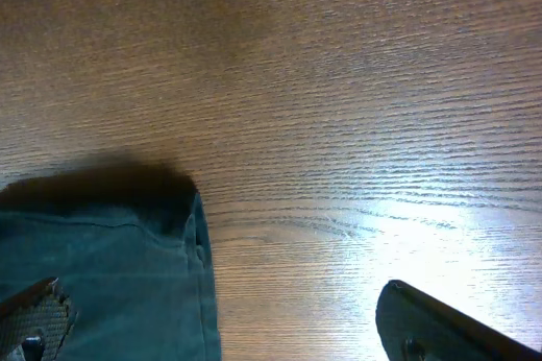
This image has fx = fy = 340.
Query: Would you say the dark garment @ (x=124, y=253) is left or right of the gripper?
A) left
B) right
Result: A) left
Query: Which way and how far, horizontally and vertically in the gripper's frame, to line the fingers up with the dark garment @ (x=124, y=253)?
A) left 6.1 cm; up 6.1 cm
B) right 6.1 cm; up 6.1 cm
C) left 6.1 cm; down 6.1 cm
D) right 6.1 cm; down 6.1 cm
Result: C) left 6.1 cm; down 6.1 cm
